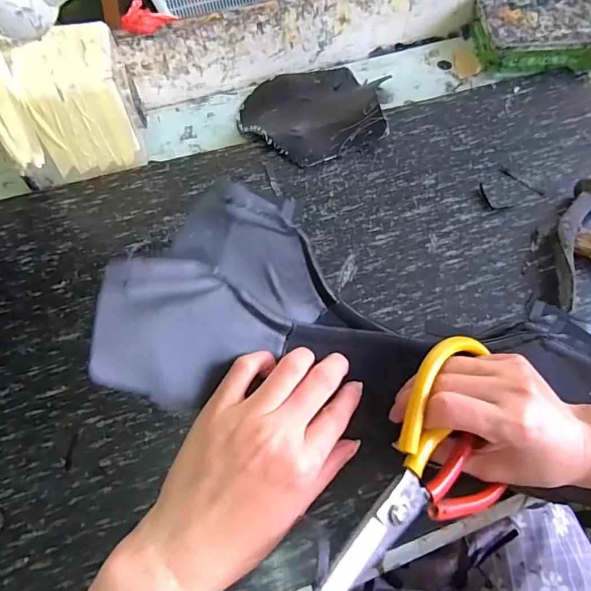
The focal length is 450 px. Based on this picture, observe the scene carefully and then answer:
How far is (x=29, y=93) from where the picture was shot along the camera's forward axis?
0.40m

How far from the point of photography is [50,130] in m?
0.44

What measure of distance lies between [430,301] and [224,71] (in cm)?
38.6

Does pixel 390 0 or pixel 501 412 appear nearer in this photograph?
pixel 501 412

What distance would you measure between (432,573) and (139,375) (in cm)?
39.3

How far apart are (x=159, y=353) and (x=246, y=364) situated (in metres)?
0.05

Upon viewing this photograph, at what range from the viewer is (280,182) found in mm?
462

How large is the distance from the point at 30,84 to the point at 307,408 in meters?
0.37

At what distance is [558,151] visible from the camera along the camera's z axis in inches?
18.12

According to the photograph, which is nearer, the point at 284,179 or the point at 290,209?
the point at 290,209

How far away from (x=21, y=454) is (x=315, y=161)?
1.189ft

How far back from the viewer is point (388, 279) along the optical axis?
406 millimetres

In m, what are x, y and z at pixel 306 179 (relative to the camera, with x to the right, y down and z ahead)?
(0.014, -0.124, 0.461)

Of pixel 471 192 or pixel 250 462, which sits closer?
pixel 250 462

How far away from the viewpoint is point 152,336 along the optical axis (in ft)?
0.85

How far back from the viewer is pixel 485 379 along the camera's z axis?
0.27 m

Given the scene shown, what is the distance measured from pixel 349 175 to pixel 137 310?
11.29 inches

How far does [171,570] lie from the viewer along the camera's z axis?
0.23 metres

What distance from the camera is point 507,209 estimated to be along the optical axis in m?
0.43

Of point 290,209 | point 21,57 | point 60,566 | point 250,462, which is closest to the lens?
point 250,462

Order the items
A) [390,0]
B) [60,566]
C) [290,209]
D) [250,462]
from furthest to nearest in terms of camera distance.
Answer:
1. [390,0]
2. [60,566]
3. [290,209]
4. [250,462]

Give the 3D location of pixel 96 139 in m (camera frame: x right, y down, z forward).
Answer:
(-0.197, -0.159, 0.456)

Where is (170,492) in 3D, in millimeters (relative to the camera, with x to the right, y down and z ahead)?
(-63, 102, 251)
